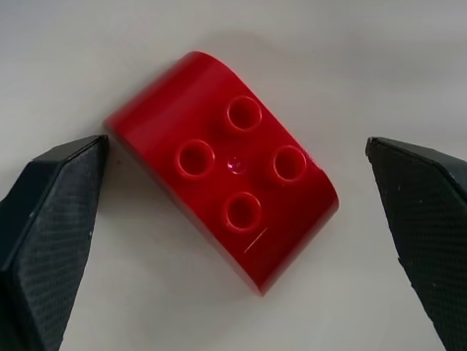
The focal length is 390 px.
the red block seen at [224, 168] measured width	1.2 inches
the red block seen at [224, 168] length	2.1 inches
